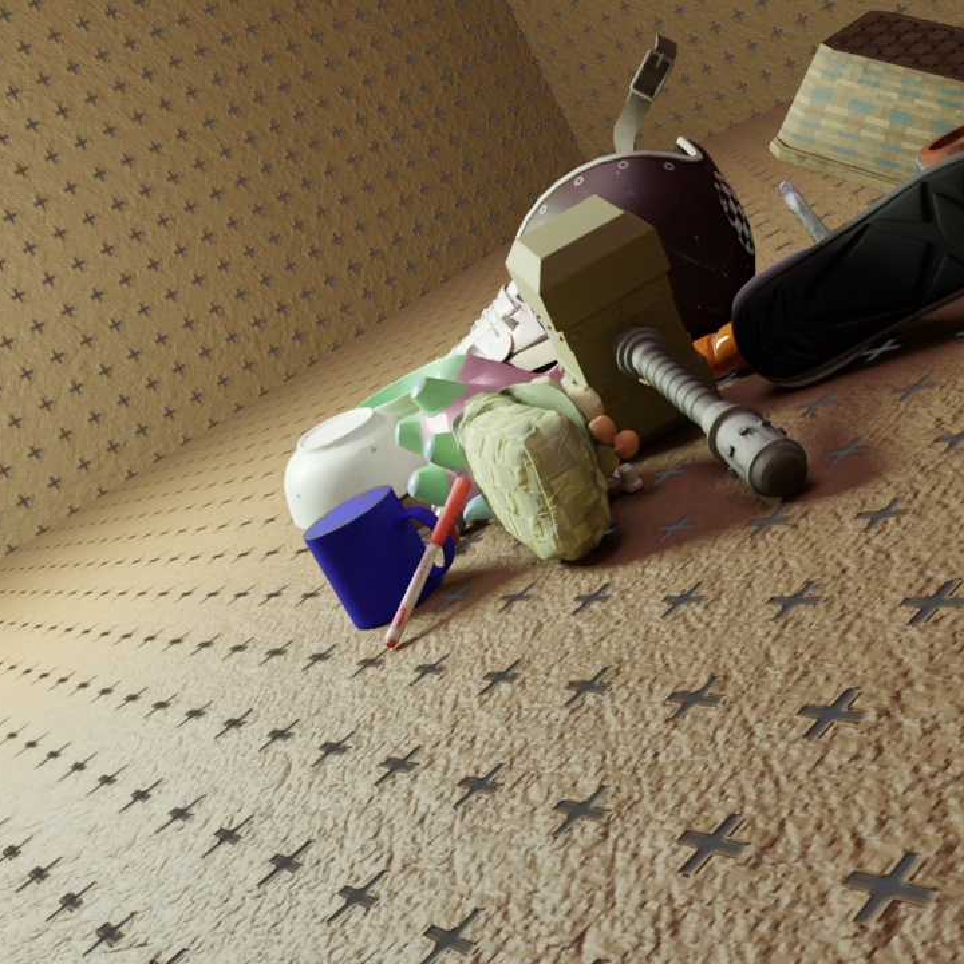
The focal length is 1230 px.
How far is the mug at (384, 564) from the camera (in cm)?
95.3
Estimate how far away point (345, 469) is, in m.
1.155
